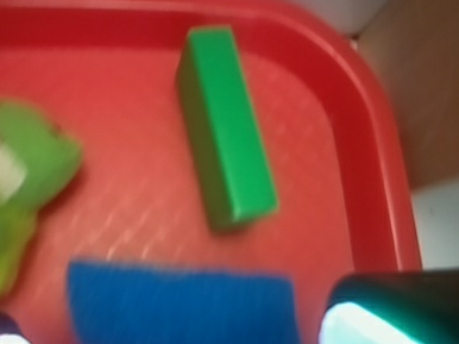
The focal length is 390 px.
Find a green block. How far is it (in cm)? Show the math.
Position in the image: (236, 180)
Endpoints: (197, 27), (246, 221)
Size in the image = √((246 − 197)² + (221 − 27)²) = 200 px
Physical size ≈ 6.3 cm
Distance = focal length × physical size ÷ size in the image = 390 × 6.3 ÷ 200 = 12.3 cm
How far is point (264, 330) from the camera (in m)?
0.114
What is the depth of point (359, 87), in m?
0.146
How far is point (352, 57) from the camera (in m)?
0.148
